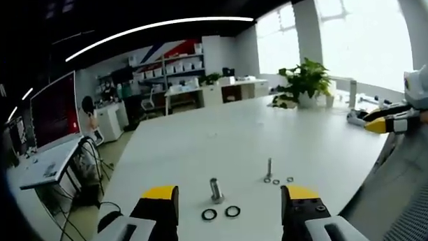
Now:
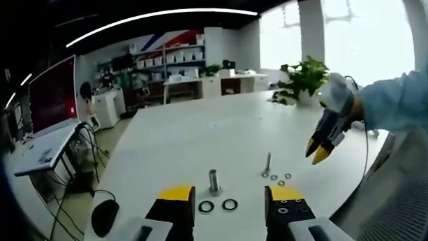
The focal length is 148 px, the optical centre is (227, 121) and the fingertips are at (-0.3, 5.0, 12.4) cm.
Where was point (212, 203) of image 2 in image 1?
[215, 211]
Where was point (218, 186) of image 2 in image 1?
[220, 194]
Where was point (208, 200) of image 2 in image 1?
[211, 208]
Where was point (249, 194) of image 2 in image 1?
[252, 200]
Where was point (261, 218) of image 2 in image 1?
[266, 222]
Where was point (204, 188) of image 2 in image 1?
[207, 196]
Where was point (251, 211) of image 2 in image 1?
[254, 216]
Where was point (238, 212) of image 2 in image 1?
[241, 218]
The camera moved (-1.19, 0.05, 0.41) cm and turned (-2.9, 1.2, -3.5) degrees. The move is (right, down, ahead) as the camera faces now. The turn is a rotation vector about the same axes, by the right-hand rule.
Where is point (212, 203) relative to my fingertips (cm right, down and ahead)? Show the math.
Same point in image 1: (215, 211)
Lens distortion: too large to triangulate
Depth ≈ 29.1 cm
Right of the camera ≈ -3.4 cm
Down from the camera ≈ 18.3 cm
From the fingertips = (right, down, depth) - fingertips = (-3.4, 18.3, 29.1) - (-0.3, 5.0, 12.4) = (-3.1, 13.3, 16.7) cm
Would closing now pinch that exact spot? no
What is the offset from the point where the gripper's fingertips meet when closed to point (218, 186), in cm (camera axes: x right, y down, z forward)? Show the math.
Same point in image 1: (220, 194)
Lens distortion: small
Corrected for the turn = (220, 194) rotated by (2.9, -1.2, 3.5) degrees = (213, 184)
Parallax in x = 213 - 218 = -5 px, too small to triangulate
Depth ≈ 31.7 cm
Right of the camera ≈ -2.2 cm
Down from the camera ≈ 15.1 cm
From the fingertips = (right, down, depth) - fingertips = (-2.2, 15.1, 31.7) - (-0.3, 5.0, 12.4) = (-1.9, 10.1, 19.3) cm
Would closing now pinch that exact spot? no
